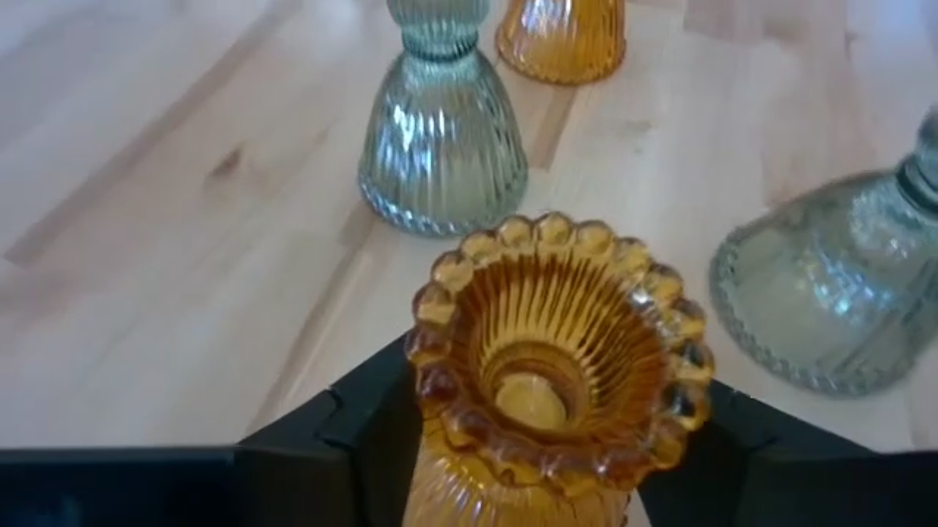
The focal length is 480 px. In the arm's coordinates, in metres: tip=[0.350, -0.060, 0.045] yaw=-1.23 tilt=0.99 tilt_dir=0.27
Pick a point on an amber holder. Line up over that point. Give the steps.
Amber holder: at (562, 357)
Going straight down, the gripper lands at: (517, 351)
Error right in the image ≈ 0.005 m
Error up in the image ≈ -0.009 m
Image right, in the arm's axes = (cos(yaw), sin(yaw)) = (cos(-1.23), sin(-1.23)) = (0.334, -0.942)
Image up, in the arm's axes = (-sin(yaw), cos(yaw)) = (0.942, 0.334)
Move = error right × image right + error up × image up = 0.005 × (0.334, -0.942) + (-0.009) × (0.942, 0.334) = (-0.007, -0.008) m
Goal = tip + move = (0.350, -0.060) + (-0.007, -0.008) = (0.343, -0.068) m
Length of the move = √((-0.007)² + (-0.008)²) = 0.011 m
Lined up already (within 0.02 m)? 0.011 < 0.02, so yes
